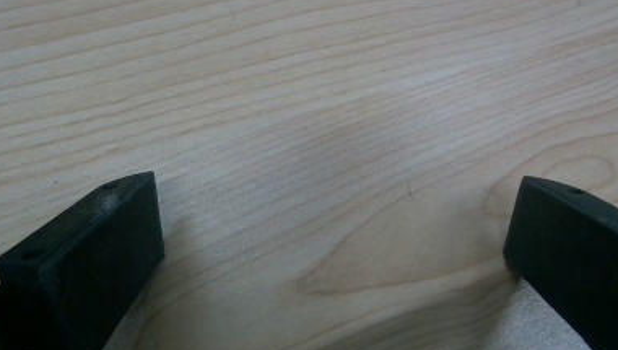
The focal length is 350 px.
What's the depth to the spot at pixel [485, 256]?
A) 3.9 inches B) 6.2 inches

A

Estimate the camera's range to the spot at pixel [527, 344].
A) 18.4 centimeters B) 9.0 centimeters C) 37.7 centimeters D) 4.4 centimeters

B

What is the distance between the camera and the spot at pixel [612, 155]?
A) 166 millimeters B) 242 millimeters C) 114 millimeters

C

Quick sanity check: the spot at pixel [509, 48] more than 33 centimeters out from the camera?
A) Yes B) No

B

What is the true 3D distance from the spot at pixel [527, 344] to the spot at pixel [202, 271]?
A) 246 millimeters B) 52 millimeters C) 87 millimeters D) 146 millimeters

C

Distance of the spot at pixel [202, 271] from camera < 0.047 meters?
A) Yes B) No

B

